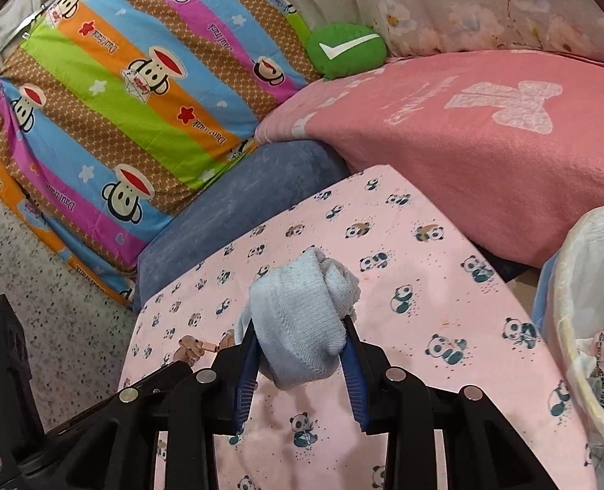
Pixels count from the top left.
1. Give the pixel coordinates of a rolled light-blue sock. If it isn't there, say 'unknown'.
(299,312)
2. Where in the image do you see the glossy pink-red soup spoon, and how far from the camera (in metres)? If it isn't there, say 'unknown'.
unknown
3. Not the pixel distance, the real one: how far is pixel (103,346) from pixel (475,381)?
I get 0.899 m.
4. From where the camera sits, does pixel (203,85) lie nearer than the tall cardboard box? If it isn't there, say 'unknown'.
unknown
